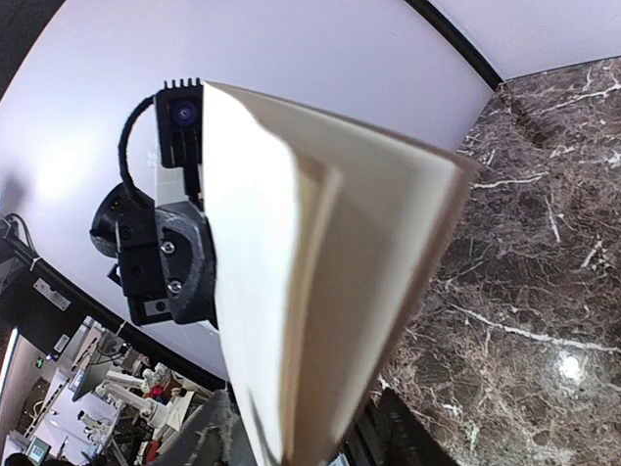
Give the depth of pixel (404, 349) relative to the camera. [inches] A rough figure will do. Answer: Pixel (404, 349) sits about 18 in away.
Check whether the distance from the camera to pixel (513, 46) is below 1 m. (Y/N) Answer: Y
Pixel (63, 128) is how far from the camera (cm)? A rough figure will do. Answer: Estimated at 56 cm.
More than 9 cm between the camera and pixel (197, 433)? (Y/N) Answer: N
